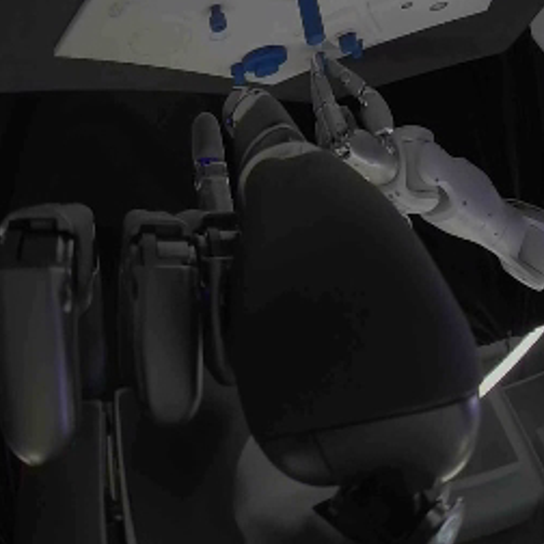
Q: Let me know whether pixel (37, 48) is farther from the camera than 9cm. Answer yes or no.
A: yes
